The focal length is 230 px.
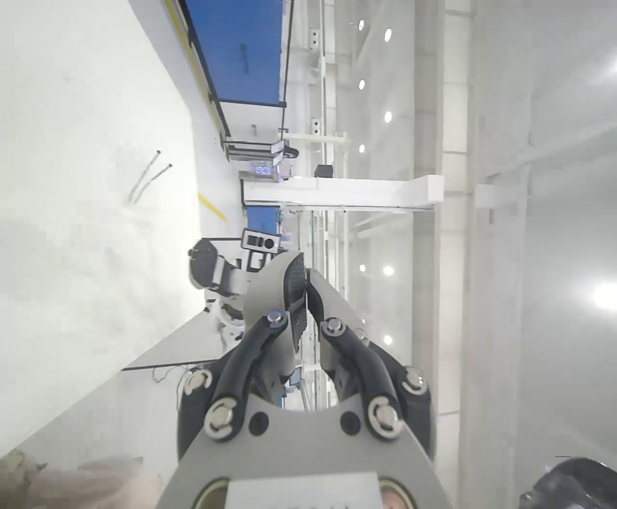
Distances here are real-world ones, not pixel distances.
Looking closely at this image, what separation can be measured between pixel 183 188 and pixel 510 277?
3.484 m

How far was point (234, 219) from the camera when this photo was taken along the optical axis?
13.452 ft

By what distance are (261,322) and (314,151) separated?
17.310 feet

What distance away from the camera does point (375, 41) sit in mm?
3906

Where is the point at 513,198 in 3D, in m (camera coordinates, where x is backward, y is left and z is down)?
(-2.584, -2.511, -0.869)

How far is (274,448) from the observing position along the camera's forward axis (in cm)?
5.6

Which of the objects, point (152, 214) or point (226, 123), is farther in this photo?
point (226, 123)

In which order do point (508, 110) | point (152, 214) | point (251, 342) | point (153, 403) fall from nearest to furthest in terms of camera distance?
point (251, 342)
point (152, 214)
point (153, 403)
point (508, 110)

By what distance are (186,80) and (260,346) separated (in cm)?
272.9

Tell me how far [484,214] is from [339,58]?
4229 mm

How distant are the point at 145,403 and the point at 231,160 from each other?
3.788 metres

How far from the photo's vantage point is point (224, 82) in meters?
2.342

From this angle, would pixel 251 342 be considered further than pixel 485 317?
No

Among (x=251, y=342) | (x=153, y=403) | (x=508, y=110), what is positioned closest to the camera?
(x=251, y=342)

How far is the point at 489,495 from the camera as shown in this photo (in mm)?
2657

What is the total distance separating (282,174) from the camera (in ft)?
14.063

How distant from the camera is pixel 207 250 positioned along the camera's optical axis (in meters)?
0.266

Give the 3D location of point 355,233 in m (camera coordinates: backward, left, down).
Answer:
(-5.141, -1.208, -0.858)

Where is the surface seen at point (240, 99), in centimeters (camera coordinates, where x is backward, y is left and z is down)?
(-260.9, 78.4, -205.7)

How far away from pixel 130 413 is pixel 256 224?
4.170m

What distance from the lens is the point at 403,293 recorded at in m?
3.924

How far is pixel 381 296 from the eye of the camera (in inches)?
174.80

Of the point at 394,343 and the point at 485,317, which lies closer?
the point at 485,317
